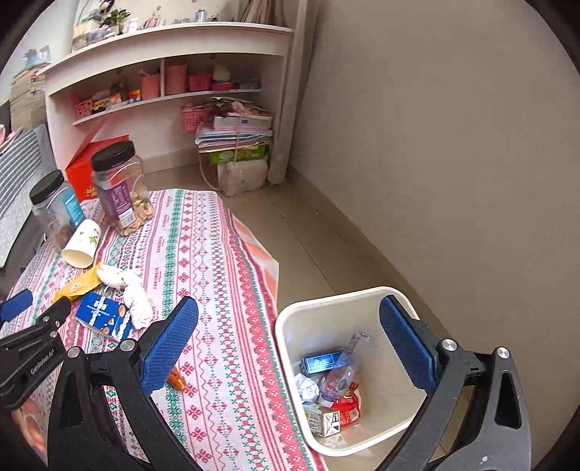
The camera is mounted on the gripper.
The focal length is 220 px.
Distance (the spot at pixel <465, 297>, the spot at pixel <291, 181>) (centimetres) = 89
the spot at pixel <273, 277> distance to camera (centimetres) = 44
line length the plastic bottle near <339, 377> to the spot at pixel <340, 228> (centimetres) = 56
